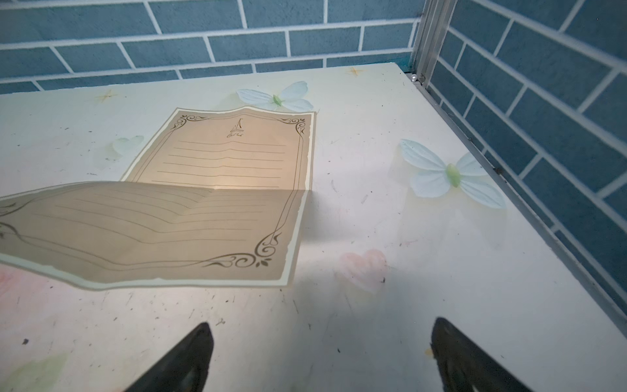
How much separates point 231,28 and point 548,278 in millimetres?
466

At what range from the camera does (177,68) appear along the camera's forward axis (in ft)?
1.21

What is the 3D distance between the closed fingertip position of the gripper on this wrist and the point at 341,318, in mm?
63

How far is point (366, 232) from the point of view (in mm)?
190

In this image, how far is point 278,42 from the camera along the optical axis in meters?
0.36

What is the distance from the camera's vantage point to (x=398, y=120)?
0.29 meters

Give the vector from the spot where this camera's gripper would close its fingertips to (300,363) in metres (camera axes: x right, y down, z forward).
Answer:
(-0.010, 0.040, 0.042)

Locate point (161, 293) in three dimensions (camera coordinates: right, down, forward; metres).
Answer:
(-0.114, 0.060, 0.160)

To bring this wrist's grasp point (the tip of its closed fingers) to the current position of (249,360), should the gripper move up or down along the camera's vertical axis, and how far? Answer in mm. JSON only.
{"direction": "down", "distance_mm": 39}

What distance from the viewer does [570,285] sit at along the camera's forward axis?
16.4 cm

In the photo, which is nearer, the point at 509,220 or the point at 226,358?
the point at 226,358

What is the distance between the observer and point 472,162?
0.24m

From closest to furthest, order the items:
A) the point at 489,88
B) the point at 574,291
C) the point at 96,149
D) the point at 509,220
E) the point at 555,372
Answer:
1. the point at 555,372
2. the point at 574,291
3. the point at 509,220
4. the point at 96,149
5. the point at 489,88

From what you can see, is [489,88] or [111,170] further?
[489,88]

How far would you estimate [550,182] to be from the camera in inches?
9.42

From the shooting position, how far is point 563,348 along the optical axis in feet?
0.46

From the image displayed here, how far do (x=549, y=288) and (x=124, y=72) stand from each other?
23.14 inches

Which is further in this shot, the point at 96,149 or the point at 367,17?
the point at 367,17

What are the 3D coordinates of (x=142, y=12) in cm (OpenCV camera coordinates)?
(-24.7, -25.4, 31.1)

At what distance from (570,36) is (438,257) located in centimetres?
22.8

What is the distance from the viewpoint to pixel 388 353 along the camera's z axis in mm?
139

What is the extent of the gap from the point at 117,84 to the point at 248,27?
221 millimetres

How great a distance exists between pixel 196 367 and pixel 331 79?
1.215 ft

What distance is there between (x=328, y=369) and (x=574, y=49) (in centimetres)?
32.6

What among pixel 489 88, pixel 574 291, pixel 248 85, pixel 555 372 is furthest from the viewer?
pixel 248 85

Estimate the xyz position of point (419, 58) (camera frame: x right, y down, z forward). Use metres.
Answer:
(0.176, -0.241, 0.386)

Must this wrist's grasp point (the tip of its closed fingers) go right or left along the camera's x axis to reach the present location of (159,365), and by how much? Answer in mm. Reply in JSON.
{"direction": "left", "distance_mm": 50}
